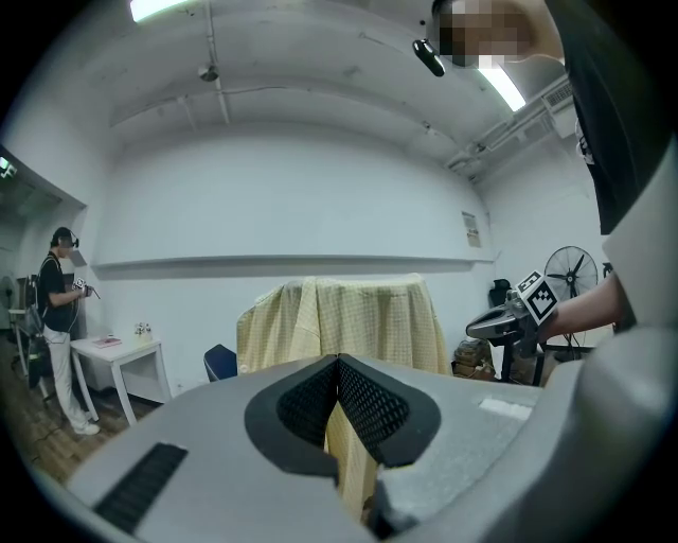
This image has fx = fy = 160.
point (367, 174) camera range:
158.1 centimeters.
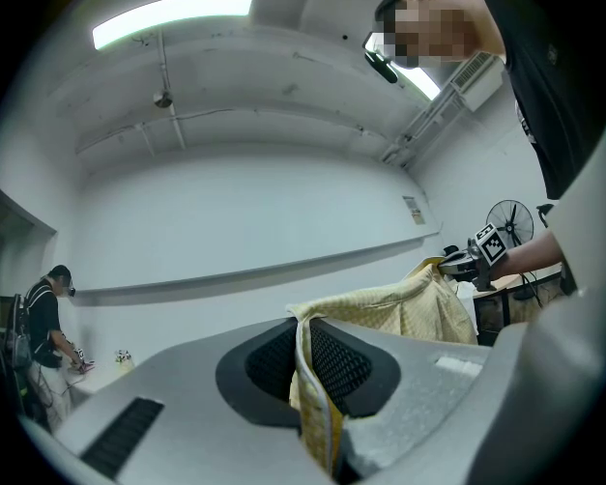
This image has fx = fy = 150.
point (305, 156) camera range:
179.4 centimeters.
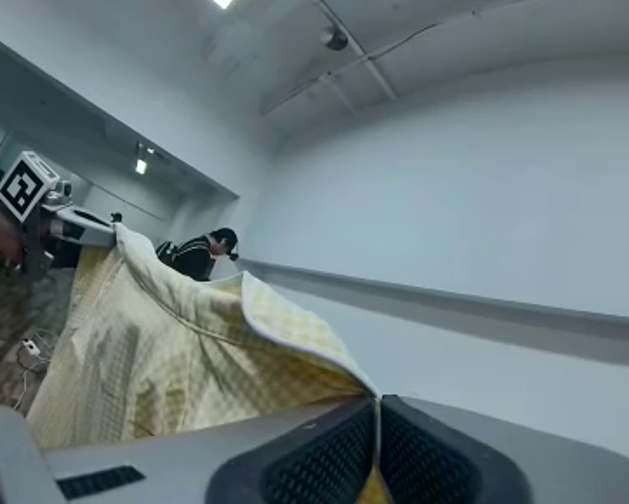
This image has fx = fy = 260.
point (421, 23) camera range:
144.5 centimeters.
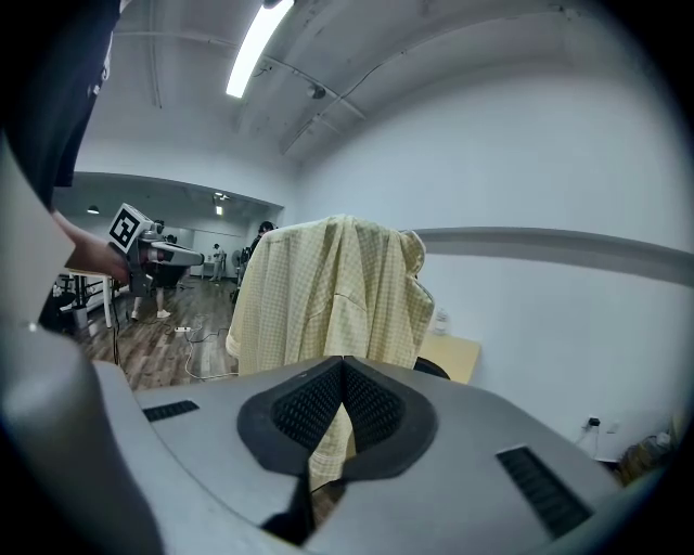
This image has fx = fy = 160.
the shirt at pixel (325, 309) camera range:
18.2 centimeters.
